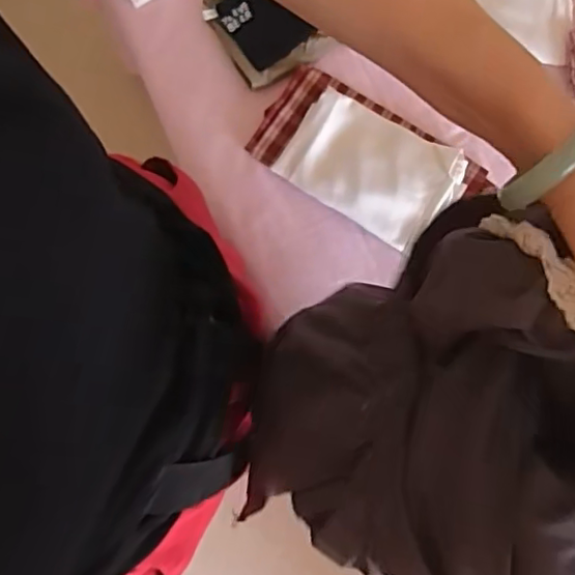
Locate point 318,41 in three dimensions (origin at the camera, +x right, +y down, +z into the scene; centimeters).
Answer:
(4.6, -37.7, 91.8)

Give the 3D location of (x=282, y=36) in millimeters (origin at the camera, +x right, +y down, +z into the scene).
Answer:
(-9, -383, 916)

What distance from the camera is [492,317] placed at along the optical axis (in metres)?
0.283

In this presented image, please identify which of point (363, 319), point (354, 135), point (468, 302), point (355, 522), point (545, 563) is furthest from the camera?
point (354, 135)

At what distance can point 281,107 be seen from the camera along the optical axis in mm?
922

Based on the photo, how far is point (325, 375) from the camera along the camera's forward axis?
41.8 cm

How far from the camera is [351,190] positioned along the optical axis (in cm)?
88.0

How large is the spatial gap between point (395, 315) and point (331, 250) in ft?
1.779

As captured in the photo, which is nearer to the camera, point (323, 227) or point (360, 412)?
point (360, 412)

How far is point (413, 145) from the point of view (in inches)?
34.57

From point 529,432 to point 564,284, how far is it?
2.73 inches

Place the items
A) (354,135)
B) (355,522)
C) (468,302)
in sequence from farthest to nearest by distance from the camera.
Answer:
(354,135) > (355,522) > (468,302)

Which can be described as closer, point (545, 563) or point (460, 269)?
point (545, 563)

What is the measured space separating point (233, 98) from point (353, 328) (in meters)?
0.614

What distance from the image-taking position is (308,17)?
1.027 ft

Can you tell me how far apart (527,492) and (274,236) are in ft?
2.265

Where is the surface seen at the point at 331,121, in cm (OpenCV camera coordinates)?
(6.4, -24.6, 90.0)

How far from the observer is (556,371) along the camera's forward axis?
11.26 inches

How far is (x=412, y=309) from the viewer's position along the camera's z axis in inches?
13.43

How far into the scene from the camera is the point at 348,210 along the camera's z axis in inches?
35.03

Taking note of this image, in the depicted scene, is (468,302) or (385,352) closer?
(468,302)

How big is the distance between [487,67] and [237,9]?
760mm

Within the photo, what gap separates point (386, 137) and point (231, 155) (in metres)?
0.232
